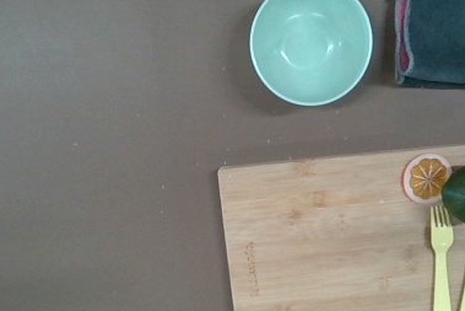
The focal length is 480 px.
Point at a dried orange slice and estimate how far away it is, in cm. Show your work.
Location: (428, 171)
Edge pixels: (414, 201), (435, 154)
Size in pixels = √((435 − 414)² + (201 − 154)²) = 51 px
True size ≈ 5.7 cm
Depth = focal length × true size ÷ size in pixels = 480 × 5.7 ÷ 51 = 53.6 cm
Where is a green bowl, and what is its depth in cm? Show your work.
Location: (311, 35)
Edge pixels: (250, 41), (372, 41)
Size in pixels = 372 − 250 = 122 px
True size ≈ 11.9 cm
Depth = focal length × true size ÷ size in pixels = 480 × 11.9 ÷ 122 = 46.8 cm
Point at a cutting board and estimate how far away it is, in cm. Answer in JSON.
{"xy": [328, 241], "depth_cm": 54.6}
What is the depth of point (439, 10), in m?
0.491
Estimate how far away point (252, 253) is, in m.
0.546
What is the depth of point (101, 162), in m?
0.531
